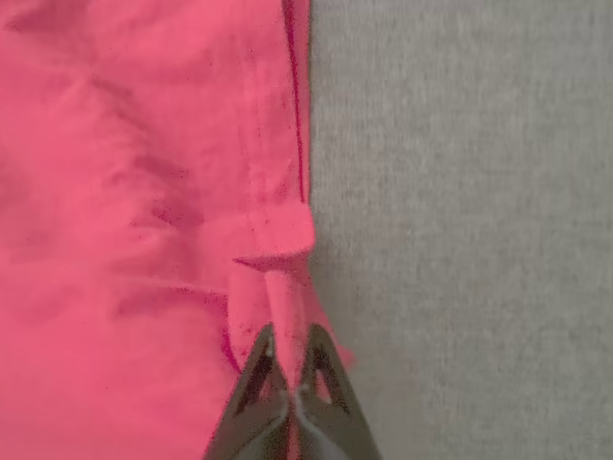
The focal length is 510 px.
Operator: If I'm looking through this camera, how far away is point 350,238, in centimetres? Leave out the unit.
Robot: 16.4
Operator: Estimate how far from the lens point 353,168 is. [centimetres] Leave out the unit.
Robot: 16.5
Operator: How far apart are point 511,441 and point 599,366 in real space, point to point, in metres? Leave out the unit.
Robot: 0.036
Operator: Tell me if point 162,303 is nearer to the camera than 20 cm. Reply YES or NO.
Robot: YES.
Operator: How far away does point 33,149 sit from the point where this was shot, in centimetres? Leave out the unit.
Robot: 17.4
